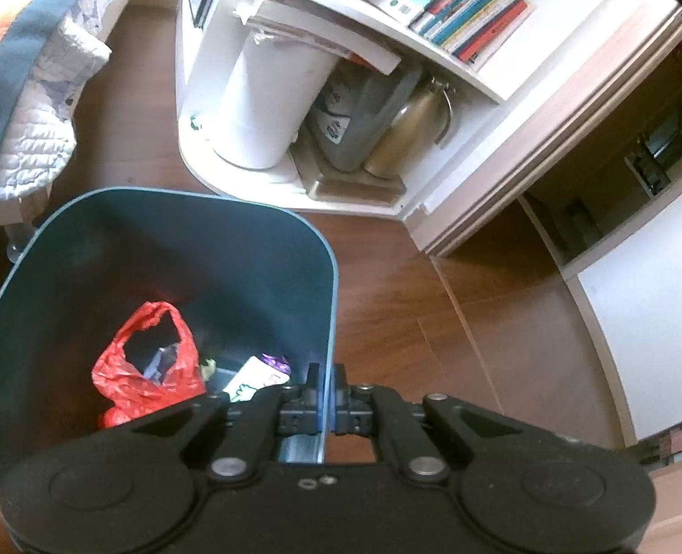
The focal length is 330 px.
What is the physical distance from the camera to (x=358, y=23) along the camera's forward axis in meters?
0.408

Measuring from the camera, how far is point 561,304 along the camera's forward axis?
120.8 centimetres

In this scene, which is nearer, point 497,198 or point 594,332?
point 497,198

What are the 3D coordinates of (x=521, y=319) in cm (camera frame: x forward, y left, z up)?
(93.8, -57.6, -12.9)

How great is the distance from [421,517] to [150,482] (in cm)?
4.6

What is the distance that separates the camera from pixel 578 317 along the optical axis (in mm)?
1276

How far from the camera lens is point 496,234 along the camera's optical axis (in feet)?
3.730

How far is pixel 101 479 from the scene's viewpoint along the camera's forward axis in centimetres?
3.9

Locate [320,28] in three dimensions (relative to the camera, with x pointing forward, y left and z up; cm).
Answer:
(40.2, 2.7, 38.4)

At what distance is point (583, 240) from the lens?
1.527 m

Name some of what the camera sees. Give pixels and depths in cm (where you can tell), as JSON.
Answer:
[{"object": "brown wood floor", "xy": [471, 345], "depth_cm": 74.1}, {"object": "white cylinder bin", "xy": [264, 102], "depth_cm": 52.9}, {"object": "red bag", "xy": [147, 376]}]

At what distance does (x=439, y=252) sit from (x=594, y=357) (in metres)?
1.105

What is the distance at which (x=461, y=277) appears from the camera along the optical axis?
0.857 meters

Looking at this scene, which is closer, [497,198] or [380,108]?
[380,108]

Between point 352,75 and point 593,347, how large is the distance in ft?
5.158

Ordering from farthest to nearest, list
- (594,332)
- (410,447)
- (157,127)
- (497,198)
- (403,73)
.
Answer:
(594,332) > (497,198) > (157,127) > (403,73) > (410,447)

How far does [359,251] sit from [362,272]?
5.6 centimetres

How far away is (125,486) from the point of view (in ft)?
0.127
